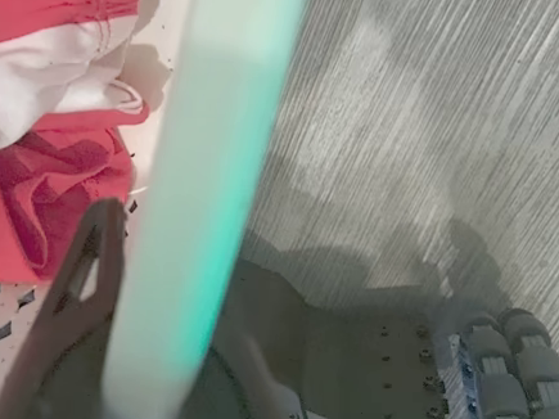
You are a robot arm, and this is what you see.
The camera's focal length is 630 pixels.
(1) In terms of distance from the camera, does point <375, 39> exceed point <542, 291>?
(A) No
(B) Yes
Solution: A
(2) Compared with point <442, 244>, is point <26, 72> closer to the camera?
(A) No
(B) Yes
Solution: B
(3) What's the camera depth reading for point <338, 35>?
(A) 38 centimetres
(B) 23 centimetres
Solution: A
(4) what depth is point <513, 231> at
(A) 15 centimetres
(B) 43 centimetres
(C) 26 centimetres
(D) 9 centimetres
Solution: B
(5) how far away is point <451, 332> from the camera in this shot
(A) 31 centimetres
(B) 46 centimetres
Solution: B
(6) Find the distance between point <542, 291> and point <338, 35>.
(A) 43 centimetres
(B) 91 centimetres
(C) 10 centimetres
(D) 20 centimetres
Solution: D
